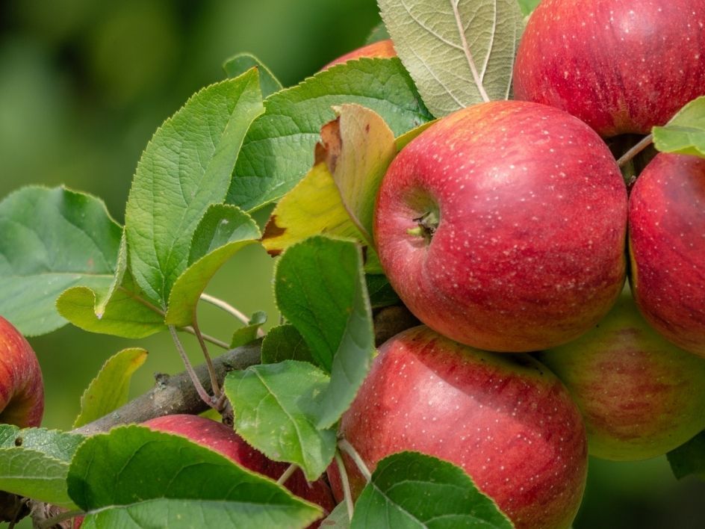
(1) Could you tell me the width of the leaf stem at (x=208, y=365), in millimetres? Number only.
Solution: 2
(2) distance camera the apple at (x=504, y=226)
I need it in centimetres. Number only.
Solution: 42.6
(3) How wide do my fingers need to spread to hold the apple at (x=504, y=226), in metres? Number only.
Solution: 0.074
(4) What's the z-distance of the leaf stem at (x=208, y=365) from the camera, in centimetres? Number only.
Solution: 48.0
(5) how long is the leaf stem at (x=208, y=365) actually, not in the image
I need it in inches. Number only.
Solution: 1.2
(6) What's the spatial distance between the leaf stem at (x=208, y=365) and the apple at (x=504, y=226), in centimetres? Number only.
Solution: 11.5
